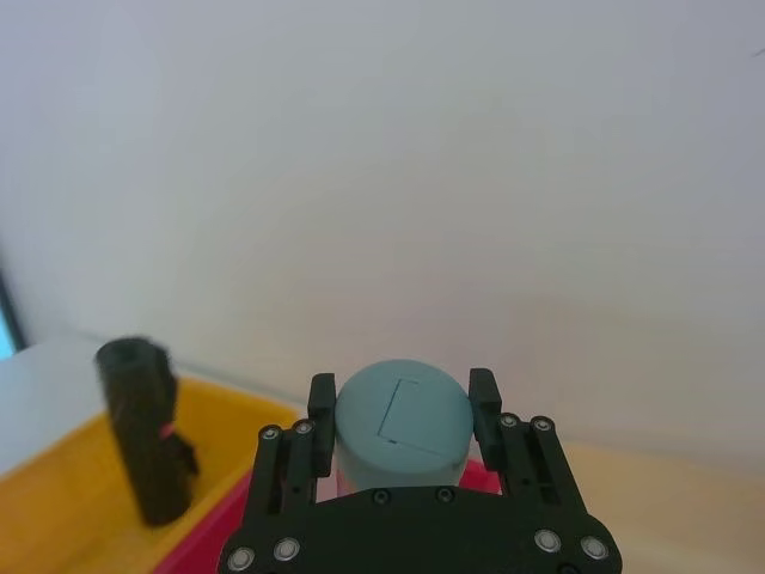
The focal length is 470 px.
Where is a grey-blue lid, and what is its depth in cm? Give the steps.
Position in the image: (404, 415)
Endpoints: (336, 426), (471, 419)
Apparent size = √((471 − 336)² + (426 − 419)²) = 135 px
Real size ≈ 4.6 cm
Depth = focal length × real size ÷ apparent size = 470 × 4.6 ÷ 135 = 16.0 cm
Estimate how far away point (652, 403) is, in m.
0.384
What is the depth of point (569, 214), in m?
0.353
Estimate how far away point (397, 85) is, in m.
0.370
